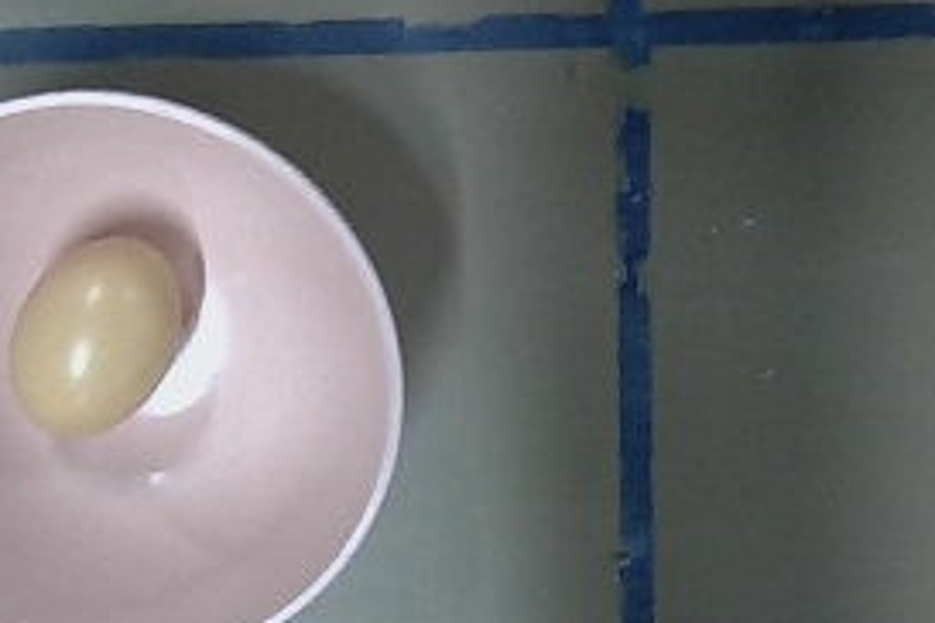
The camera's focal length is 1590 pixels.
Question: Which half of the photo could be discarded by mistake without losing the part of the pink bowl @ (107,522), left or right?
Answer: right

Question: After flipping this image so top swaps with bottom, is the pink bowl @ (107,522) on the right or left?
Answer: left

